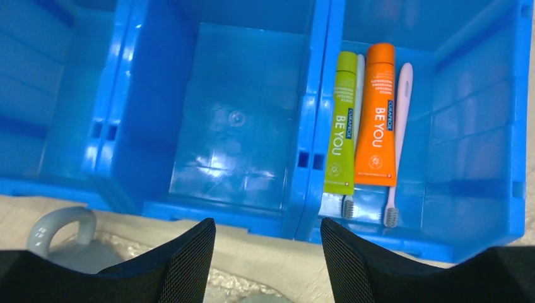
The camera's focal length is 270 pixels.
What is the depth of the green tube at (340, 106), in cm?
28.3
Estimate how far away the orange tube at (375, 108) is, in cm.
28.7
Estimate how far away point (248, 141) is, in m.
0.306
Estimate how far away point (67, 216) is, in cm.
24.1
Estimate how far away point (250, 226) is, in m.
0.245
